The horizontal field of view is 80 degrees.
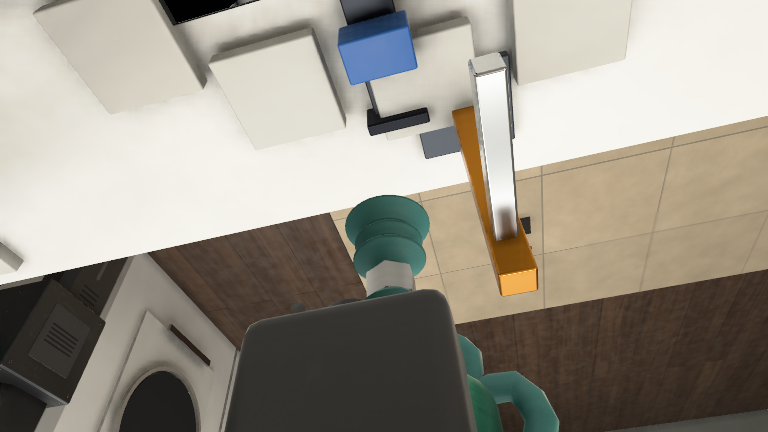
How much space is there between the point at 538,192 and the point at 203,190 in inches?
57.72

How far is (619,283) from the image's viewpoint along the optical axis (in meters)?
2.15

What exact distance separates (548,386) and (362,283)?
1.59 m

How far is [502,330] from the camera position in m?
2.43

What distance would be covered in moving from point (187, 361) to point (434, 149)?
1.91m

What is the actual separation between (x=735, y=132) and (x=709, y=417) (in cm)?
277.8

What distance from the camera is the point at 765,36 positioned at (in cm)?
39.9

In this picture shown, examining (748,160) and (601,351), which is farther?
(601,351)

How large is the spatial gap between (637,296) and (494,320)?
70.4 centimetres

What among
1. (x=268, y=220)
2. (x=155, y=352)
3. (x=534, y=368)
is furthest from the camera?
(x=534, y=368)

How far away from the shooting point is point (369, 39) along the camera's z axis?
0.34 m

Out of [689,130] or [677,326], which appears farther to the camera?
[677,326]

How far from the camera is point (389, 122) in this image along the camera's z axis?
0.41m

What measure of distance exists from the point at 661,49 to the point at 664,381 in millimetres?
3198

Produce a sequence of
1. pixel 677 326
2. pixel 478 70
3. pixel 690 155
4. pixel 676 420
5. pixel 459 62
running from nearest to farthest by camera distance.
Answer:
pixel 478 70
pixel 459 62
pixel 690 155
pixel 677 326
pixel 676 420

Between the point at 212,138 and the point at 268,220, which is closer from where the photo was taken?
the point at 212,138

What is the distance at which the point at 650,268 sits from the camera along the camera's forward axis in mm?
2083

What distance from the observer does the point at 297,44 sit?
1.193 feet

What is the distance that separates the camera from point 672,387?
2996 mm

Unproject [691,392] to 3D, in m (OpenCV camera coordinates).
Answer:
(2.050, 1.177, 3.062)

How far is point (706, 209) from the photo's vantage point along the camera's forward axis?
1.83 m

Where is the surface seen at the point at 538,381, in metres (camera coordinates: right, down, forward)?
(0.961, 1.029, 2.855)

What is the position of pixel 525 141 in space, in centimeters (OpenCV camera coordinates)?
(14.3, -7.5, 46.4)
